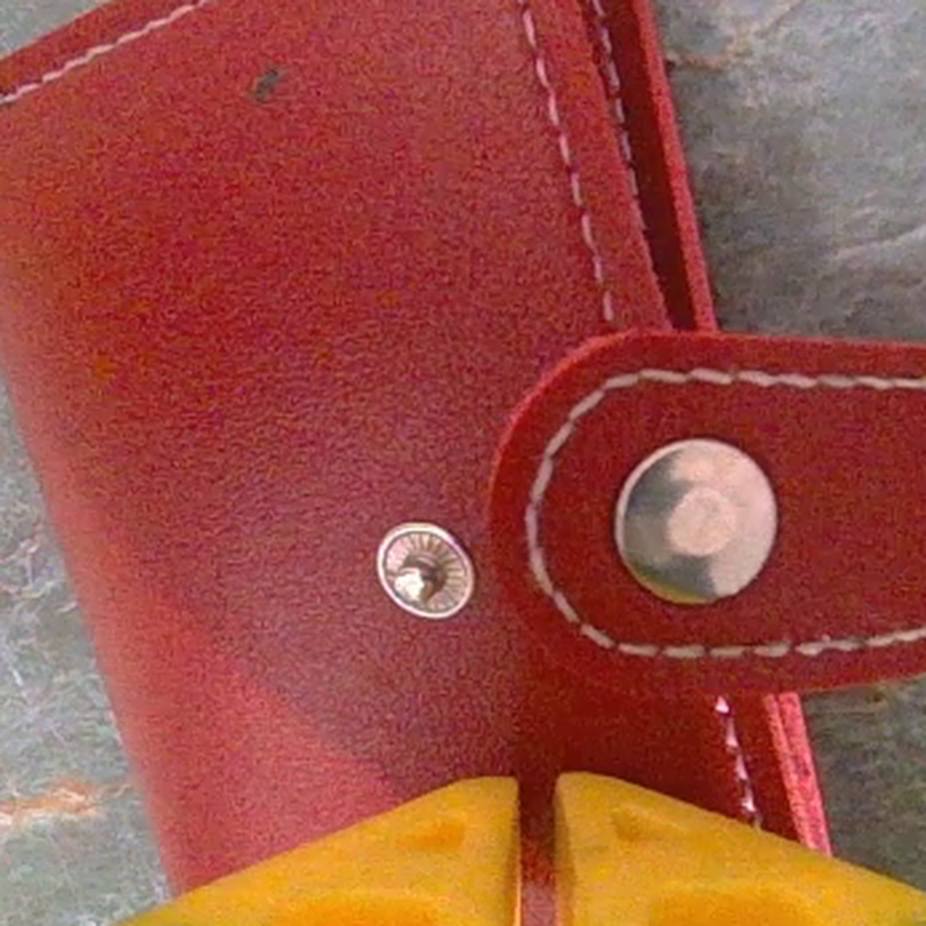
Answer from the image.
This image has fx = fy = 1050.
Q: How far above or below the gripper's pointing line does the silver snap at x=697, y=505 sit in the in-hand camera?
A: up: 0.038 m
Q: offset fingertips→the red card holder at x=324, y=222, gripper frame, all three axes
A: left: 0.017 m; up: 0.051 m; forward: 0.011 m
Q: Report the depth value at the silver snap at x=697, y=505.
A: 0.069 m
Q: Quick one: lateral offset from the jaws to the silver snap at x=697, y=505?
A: right: 0.010 m
